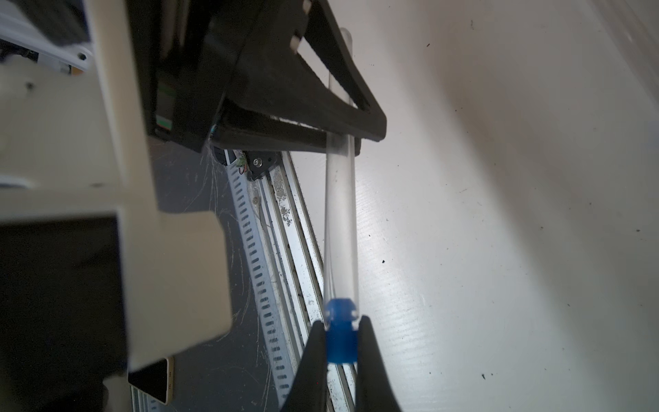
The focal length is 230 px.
The width across the blue stopper works out to 1.2 cm.
The image puts the blue stopper at a depth of 8.8 cm.
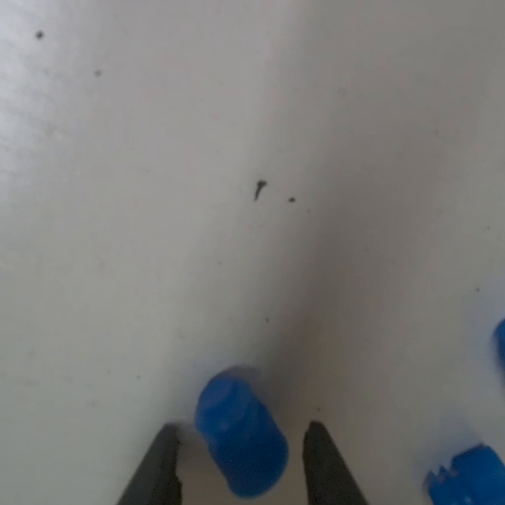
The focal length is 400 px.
The width across the loose blue stopper works out to 1.6 cm.
The image puts the loose blue stopper at a depth of 8.4 cm.
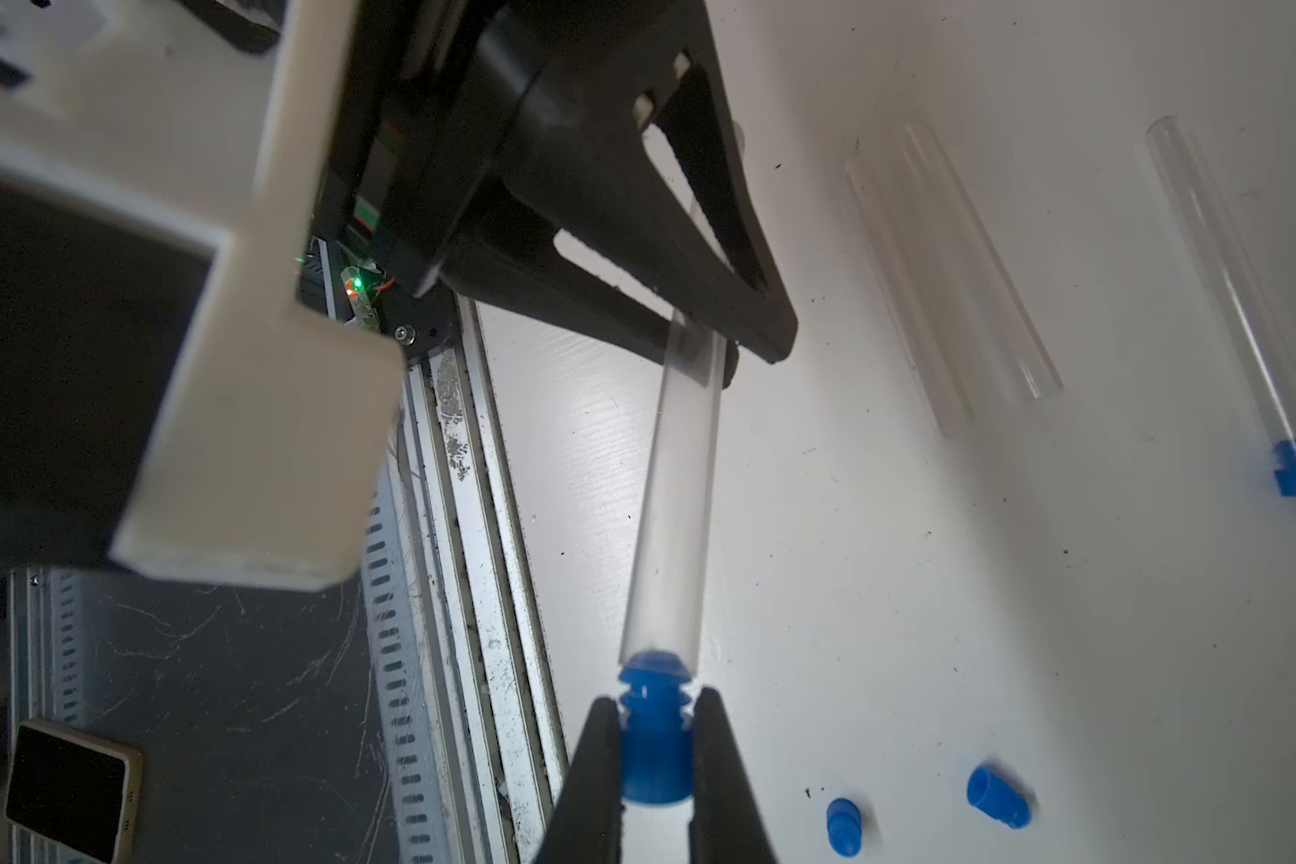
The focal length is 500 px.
The image puts the blue stopper at a depth of 8.3 cm.
